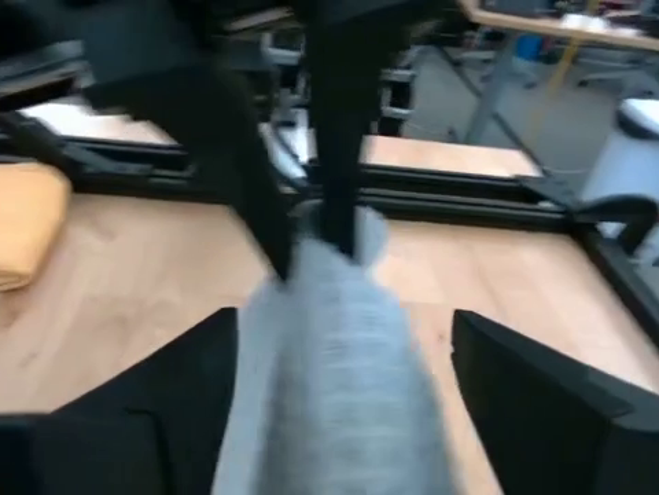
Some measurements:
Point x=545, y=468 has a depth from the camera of 7.2 centimeters.
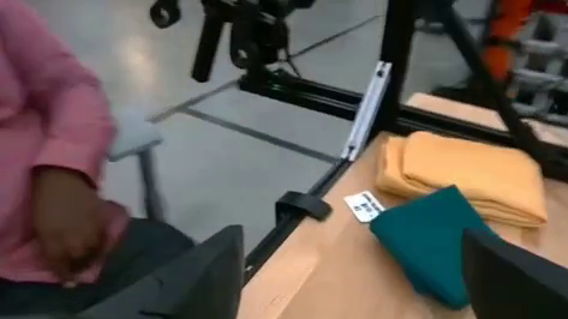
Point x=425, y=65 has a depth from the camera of 306.3 centimeters.
